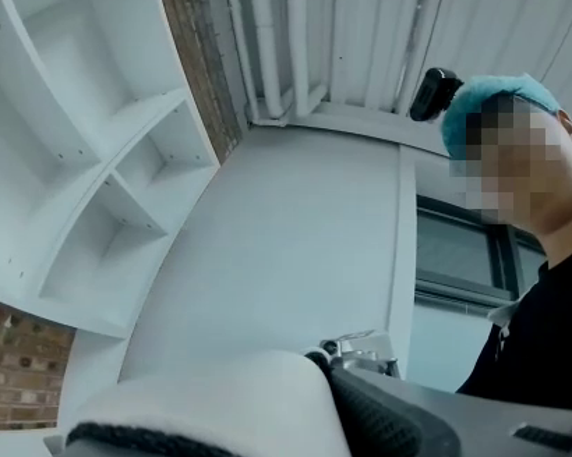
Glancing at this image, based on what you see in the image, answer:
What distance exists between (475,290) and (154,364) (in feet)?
5.65

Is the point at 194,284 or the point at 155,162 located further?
the point at 194,284

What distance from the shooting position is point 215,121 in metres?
1.18

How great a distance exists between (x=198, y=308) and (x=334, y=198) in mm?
818

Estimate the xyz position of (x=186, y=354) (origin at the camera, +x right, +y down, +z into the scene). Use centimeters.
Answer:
(-41.2, 47.7, 71.6)

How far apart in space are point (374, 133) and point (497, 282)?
4.624 ft

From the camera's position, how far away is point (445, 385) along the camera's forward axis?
71.8cm

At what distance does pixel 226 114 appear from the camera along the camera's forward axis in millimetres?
1260

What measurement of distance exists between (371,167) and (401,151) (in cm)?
29.5

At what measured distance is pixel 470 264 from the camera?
117.5cm

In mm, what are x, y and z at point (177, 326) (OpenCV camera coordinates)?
(-462, 388, 785)

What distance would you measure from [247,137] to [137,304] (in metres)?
1.30

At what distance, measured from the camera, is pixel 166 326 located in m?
0.79

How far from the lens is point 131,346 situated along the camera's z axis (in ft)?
2.48

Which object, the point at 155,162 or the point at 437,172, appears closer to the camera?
the point at 155,162

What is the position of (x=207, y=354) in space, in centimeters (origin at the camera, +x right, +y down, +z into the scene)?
(-31.9, 46.9, 70.9)

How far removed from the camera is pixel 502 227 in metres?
1.17

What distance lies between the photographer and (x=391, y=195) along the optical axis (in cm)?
105.6

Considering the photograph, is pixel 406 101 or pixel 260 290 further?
pixel 406 101

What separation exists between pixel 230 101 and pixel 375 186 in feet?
3.32

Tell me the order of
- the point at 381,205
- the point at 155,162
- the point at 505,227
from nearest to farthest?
the point at 155,162 → the point at 381,205 → the point at 505,227

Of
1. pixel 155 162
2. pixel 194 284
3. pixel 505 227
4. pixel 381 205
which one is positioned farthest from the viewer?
pixel 505 227

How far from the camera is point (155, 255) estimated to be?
1.922 ft
